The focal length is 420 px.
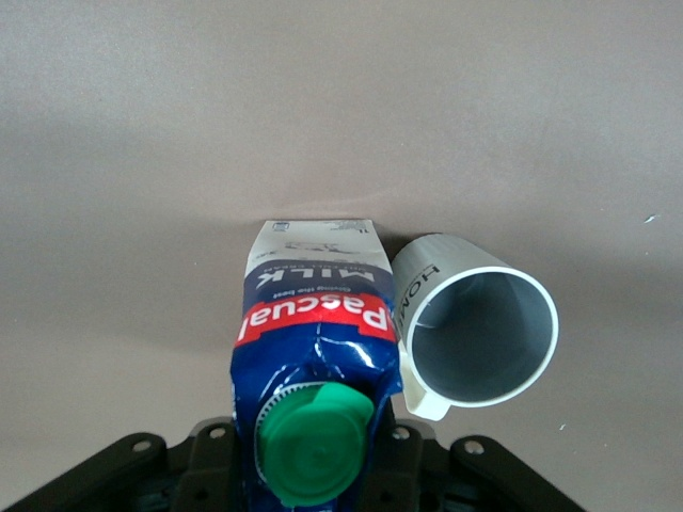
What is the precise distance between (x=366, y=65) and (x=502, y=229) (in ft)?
0.485

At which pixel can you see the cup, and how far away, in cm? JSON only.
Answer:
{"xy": [480, 336], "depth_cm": 27.8}

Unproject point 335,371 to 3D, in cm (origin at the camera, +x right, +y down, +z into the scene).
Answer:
(-0.3, 3.1, 11.6)

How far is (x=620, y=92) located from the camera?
0.277m

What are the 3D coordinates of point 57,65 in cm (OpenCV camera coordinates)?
(-17.9, -12.2, 25.5)

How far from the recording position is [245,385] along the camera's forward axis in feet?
0.377

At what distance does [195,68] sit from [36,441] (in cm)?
31.2

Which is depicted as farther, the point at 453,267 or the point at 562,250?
the point at 562,250

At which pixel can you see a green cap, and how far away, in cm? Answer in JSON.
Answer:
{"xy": [315, 443], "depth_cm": 11.0}

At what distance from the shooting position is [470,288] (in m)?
0.299

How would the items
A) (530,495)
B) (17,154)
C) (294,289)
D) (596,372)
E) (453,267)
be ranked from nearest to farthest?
1. (530,495)
2. (294,289)
3. (453,267)
4. (17,154)
5. (596,372)

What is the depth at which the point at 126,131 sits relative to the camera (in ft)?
0.879

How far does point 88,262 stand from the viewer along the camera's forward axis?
0.290 metres

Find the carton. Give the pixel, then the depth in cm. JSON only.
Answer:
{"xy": [310, 309], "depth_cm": 12.7}

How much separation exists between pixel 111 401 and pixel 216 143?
0.216m

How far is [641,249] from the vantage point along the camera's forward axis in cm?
30.9

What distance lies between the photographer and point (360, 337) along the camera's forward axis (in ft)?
0.389

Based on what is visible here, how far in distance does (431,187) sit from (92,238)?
0.239m

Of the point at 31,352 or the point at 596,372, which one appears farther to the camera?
the point at 596,372

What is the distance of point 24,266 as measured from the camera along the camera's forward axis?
28.8 centimetres
